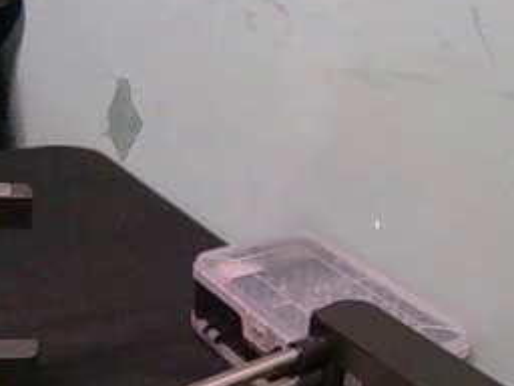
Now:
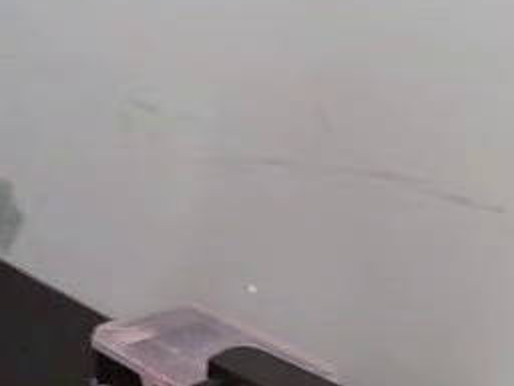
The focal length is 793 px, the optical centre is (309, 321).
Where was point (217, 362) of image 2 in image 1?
[322, 318]
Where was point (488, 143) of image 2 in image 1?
out of view
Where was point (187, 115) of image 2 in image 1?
[318, 15]
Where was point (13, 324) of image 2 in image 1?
[119, 238]
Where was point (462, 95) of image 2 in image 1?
out of view
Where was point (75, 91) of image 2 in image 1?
out of view
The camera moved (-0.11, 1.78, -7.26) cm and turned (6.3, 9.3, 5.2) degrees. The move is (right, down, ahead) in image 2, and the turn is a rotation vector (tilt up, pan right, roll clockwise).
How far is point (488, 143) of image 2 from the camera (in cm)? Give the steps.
Match in image 1: out of view, so can't triangulate
Estimated depth: about 41.2 cm
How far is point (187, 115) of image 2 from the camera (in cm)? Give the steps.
Match in image 1: (318, 15)
Lens distortion: small
Without the rotation = (318, 15) rotated by (-6.3, -9.3, -5.2) degrees = (167, 114)
Shift in x = 167 - 187 = -20 px
Pixels from centre = 167 - 309 = -142 px
Depth = (focal length * move right - pixels from centre * move ahead) / shift = (793 * (-0.11) - (-142) * (-7.26)) / (-20) = (-87.23 - 1030.92) / (-20) = -1118.15 / (-20) = 55.9 cm
